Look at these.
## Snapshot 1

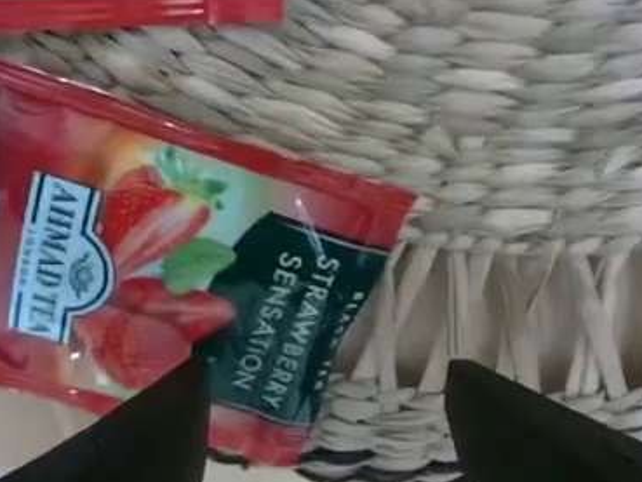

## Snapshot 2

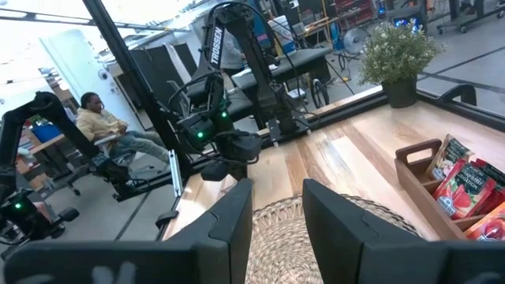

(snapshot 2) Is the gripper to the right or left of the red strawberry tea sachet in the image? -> left
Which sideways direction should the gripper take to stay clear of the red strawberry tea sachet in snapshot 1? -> right
